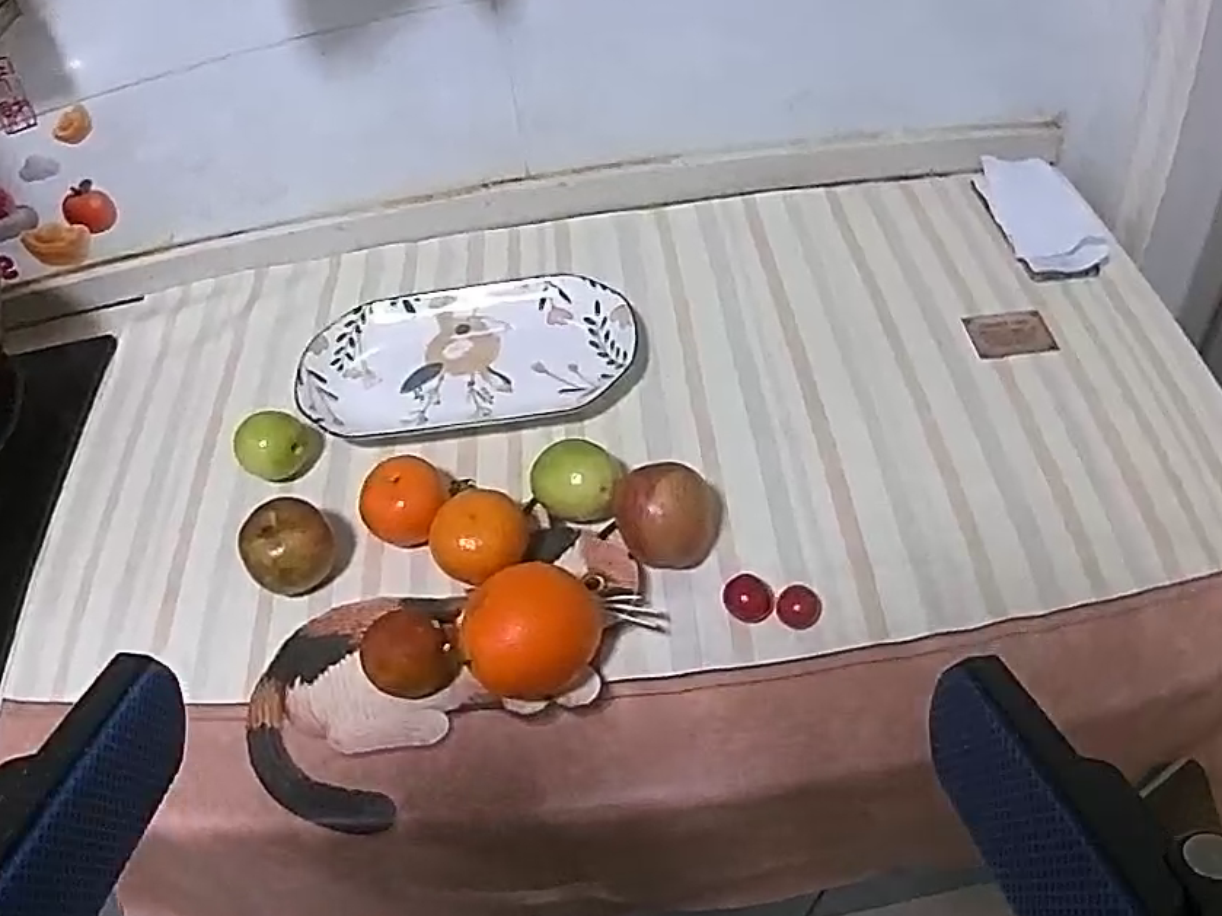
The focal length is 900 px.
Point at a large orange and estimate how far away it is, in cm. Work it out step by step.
Pixel: (533, 626)
Opposite edges: (480, 681), (580, 581)
Apparent size = √((580 − 480)² + (681 − 581)²) = 141 px
Real size ≈ 8.2 cm
Depth = focal length × real size ÷ apparent size = 900 × 8.2 ÷ 141 = 52.3 cm
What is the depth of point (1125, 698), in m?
0.46
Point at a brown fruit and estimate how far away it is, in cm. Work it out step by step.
Pixel: (663, 508)
Opposite edges: (615, 514), (721, 514)
Apparent size = 721 − 615 = 106 px
Real size ≈ 6.8 cm
Depth = focal length × real size ÷ apparent size = 900 × 6.8 ÷ 106 = 57.7 cm
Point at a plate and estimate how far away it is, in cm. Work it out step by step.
Pixel: (517, 351)
Opposite edges: (296, 380), (639, 334)
Apparent size = √((639 − 296)² + (380 − 334)²) = 346 px
Real size ≈ 28.2 cm
Depth = focal length × real size ÷ apparent size = 900 × 28.2 ÷ 346 = 73.4 cm
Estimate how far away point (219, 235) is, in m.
0.86
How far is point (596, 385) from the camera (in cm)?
69.1
